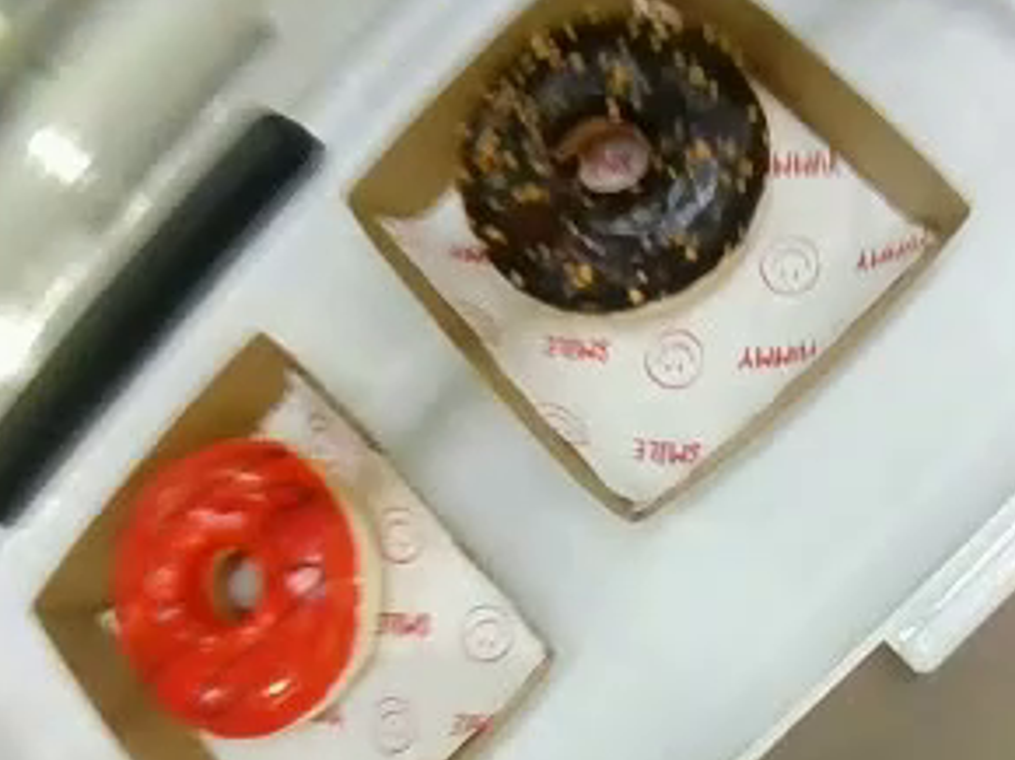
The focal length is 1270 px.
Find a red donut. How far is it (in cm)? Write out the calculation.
Location: (243, 555)
Edge pixels: (177, 460), (307, 720)
Size in the image = √((307 − 177)² + (720 − 460)²) = 291 px
Physical size ≈ 9.0 cm
Depth = focal length × physical size ÷ size in the image = 1270 × 9.0 ÷ 291 = 39.3 cm
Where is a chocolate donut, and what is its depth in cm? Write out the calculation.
Location: (614, 145)
Edge pixels: (468, 208), (760, 111)
Size in the image = √((760 − 468)² + (208 − 111)²) = 308 px
Physical size ≈ 9.0 cm
Depth = focal length × physical size ÷ size in the image = 1270 × 9.0 ÷ 308 = 37.1 cm
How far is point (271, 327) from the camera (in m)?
0.41
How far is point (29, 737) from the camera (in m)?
0.42
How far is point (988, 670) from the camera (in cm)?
35.0
